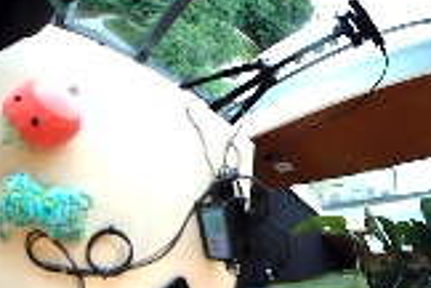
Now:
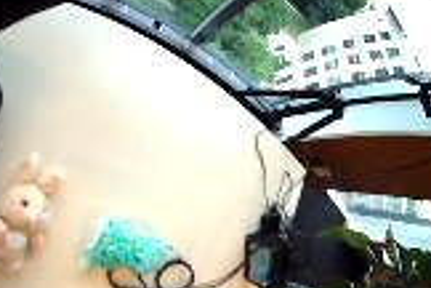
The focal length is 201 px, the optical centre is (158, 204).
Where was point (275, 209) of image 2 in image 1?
[222, 175]
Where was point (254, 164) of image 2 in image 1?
[190, 134]
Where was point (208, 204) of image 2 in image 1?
[140, 168]
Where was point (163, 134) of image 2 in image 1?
[84, 101]
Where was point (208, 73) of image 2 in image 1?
hidden
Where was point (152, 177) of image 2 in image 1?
[73, 139]
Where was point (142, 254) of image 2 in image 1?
[51, 203]
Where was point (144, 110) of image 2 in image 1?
[65, 83]
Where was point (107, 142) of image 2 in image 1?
hidden
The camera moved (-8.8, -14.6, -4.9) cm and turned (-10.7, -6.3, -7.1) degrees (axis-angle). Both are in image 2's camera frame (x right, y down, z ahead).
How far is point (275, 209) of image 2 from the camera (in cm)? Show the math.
Match in image 1: (222, 175)
Lens distortion: too large to triangulate
Estimated depth ≈ 49.3 cm
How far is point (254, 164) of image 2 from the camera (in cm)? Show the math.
Match in image 1: (190, 134)
Lens distortion: too large to triangulate
Estimated depth ≈ 46.7 cm
